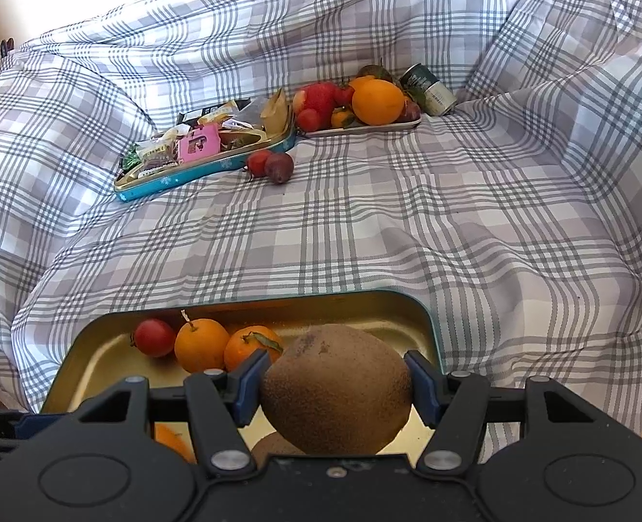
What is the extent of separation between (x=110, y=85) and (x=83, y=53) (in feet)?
0.326

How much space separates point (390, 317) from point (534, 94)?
0.984 feet

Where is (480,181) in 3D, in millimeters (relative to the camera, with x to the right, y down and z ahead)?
(170, -86, 357)

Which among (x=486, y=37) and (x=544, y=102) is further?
(x=486, y=37)

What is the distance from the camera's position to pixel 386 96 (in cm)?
45.7

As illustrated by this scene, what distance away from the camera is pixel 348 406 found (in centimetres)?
10.3

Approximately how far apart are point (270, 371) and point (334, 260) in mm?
200

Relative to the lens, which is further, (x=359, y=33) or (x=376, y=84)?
(x=359, y=33)

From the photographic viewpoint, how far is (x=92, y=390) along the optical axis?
0.882 ft

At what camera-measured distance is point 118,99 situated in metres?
0.598

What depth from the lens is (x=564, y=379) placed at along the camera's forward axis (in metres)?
0.239

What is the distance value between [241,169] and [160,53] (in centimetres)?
30.3

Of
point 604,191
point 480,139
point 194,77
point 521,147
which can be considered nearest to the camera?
point 604,191

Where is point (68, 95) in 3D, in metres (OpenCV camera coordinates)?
(-0.478, -0.313, 0.506)

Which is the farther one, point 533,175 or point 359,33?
point 359,33

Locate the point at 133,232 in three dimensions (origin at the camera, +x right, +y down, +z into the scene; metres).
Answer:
(-0.248, -0.039, 0.433)

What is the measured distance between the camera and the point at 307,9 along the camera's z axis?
47.1 cm

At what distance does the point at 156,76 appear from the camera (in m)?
0.589

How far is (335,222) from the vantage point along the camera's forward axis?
35.2cm

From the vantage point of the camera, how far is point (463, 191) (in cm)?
35.0

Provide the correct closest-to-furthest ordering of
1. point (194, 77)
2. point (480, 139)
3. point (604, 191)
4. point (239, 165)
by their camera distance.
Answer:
point (604, 191) < point (480, 139) < point (239, 165) < point (194, 77)

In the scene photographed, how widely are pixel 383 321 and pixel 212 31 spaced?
590mm

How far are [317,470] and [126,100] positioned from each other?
0.775 metres
